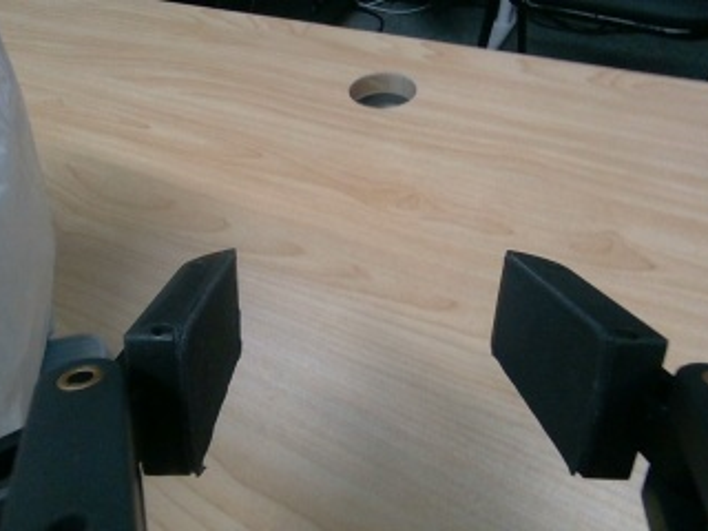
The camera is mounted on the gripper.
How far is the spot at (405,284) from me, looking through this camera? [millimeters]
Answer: 241 millimeters
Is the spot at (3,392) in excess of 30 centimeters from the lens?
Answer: No
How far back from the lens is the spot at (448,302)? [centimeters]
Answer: 23.4 centimeters
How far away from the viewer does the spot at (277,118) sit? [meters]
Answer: 0.341 meters
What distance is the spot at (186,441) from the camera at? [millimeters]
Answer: 67 millimeters
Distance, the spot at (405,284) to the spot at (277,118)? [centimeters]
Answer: 17.2 centimeters
